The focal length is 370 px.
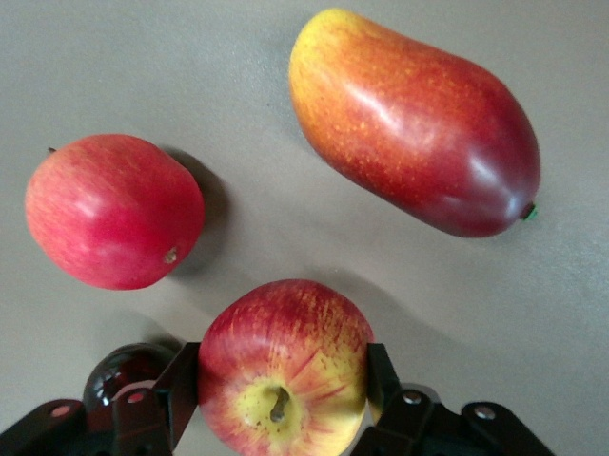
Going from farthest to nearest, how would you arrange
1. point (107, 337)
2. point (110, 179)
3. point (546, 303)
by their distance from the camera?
point (107, 337) → point (546, 303) → point (110, 179)

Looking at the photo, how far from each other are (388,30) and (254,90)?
80mm

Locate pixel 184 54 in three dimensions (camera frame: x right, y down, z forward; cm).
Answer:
(-6.9, -9.9, 20.3)

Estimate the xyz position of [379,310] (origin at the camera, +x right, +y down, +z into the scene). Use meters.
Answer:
(0.041, 0.045, 0.211)

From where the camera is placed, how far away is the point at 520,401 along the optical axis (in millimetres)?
204

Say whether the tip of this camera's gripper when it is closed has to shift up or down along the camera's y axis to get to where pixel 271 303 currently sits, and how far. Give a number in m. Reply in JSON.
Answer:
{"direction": "up", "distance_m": 0.035}

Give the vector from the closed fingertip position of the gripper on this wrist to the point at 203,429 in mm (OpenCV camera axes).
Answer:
(-61, 74, 87)

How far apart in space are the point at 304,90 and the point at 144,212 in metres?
0.09

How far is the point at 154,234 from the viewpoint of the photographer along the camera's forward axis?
166 mm

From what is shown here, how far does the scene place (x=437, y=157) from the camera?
0.14 m

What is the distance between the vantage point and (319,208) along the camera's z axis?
0.21 m

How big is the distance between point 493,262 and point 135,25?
23.6 centimetres

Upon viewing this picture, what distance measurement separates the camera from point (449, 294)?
0.659 ft

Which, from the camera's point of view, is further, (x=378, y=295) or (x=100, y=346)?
(x=100, y=346)

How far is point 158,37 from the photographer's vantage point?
0.20 metres

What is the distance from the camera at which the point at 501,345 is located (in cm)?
20.0

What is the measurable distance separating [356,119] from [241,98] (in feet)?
0.29

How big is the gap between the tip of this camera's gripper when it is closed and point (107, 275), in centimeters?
9.3

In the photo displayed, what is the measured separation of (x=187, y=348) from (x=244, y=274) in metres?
0.08

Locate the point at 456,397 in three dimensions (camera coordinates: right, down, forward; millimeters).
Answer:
(86, 96, 211)

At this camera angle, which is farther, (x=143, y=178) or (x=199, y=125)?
(x=199, y=125)

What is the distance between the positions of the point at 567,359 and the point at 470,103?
154 mm

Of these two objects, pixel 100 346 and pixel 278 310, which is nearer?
pixel 278 310

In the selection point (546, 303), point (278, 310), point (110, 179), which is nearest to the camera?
point (278, 310)

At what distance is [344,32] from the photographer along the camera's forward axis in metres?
0.14

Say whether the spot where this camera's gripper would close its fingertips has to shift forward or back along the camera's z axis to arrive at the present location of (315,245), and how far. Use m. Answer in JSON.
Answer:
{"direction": "forward", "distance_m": 0.046}

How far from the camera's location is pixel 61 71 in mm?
220
